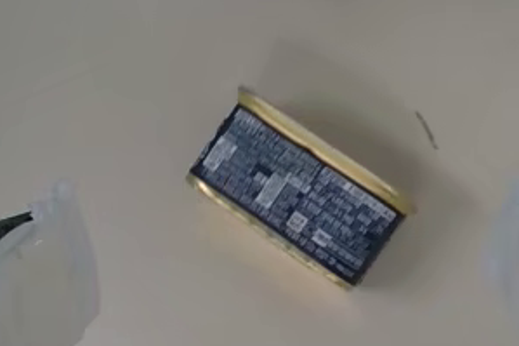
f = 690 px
<question>Roughly how long would you say the can at pixel (299, 193) is?</question>
<answer>3.7 in</answer>
<question>Would a 1 in slot accommodate the can at pixel (299, 193) widthwise? Write 1 for yes and 0 for no.</question>
<answer>0</answer>
<question>What is the distance between the camera and the can at pixel (299, 193)?</question>
<answer>11.9 in</answer>
